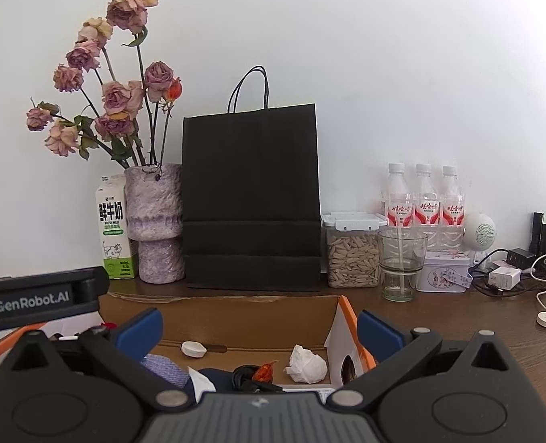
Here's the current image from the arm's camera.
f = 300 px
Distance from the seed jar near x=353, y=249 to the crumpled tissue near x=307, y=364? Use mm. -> Approximately 281 millimeters
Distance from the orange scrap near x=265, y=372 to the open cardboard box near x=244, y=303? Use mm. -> Approximately 103 millimeters
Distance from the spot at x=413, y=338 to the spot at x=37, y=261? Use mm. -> Approximately 1076 millimeters
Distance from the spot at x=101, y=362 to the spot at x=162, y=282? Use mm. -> Approximately 556 millimeters
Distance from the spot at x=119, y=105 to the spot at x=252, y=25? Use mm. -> Approximately 357 millimeters
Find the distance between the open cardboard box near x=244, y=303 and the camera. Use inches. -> Approximately 12.7 inches
